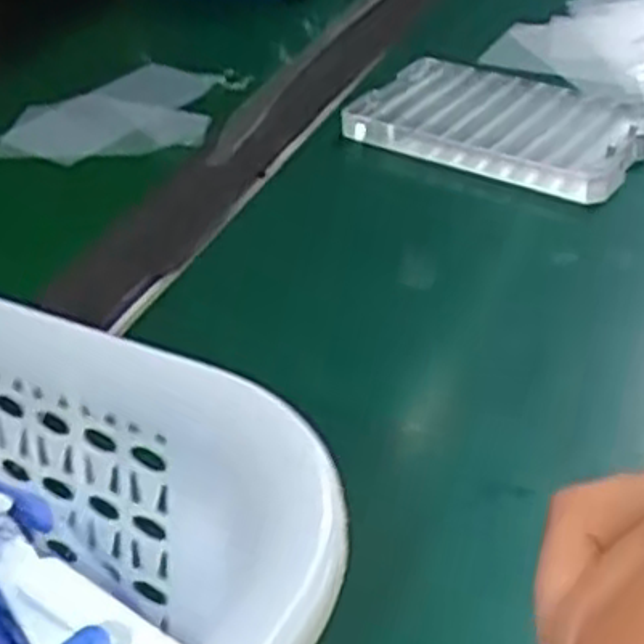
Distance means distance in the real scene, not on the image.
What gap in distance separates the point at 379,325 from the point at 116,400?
201 millimetres

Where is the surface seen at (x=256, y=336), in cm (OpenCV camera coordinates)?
(-2.7, 0.6, 43.1)

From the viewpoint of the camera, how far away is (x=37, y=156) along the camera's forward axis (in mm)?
490

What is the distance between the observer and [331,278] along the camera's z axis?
1.386 ft

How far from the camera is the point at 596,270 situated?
14.72 inches

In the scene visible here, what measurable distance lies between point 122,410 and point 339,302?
0.208 m

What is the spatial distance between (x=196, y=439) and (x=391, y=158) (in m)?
0.264

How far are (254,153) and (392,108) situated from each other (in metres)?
0.063

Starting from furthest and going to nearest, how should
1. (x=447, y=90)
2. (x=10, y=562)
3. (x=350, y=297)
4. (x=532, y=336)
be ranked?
(x=447, y=90) → (x=350, y=297) → (x=532, y=336) → (x=10, y=562)

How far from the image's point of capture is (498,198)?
0.416 m

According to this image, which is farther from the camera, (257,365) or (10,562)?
(257,365)

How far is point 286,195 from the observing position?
1.447 ft

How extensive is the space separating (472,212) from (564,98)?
83 mm

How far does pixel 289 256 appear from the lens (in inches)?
16.98

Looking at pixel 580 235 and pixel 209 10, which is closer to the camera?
pixel 580 235

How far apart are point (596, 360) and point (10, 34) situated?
4.301 ft

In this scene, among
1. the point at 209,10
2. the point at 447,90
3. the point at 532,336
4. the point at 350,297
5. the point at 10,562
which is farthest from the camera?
the point at 209,10

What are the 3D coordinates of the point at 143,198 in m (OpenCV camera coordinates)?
(-0.081, -0.056, 0.483)

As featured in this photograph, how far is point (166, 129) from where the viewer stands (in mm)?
484

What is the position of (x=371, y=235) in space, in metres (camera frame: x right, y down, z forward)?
(0.020, -0.035, 0.422)

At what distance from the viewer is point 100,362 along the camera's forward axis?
0.726 ft

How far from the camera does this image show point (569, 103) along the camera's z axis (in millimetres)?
452
